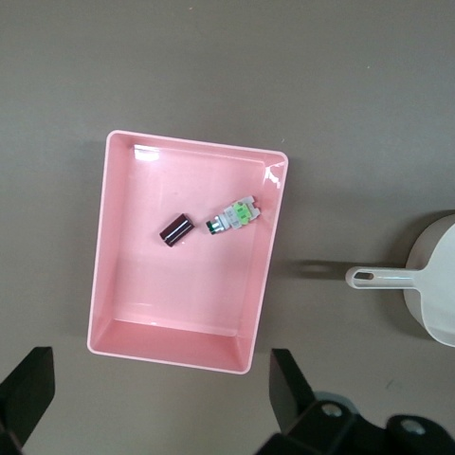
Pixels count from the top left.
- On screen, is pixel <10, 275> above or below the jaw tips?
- above
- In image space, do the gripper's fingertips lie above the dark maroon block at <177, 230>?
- no
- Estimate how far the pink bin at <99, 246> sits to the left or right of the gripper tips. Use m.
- left by 0.11 meters
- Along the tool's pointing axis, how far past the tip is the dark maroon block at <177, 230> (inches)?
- 16 inches
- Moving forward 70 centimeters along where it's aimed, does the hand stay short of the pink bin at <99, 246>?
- no
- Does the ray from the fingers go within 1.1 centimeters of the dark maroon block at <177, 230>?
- no
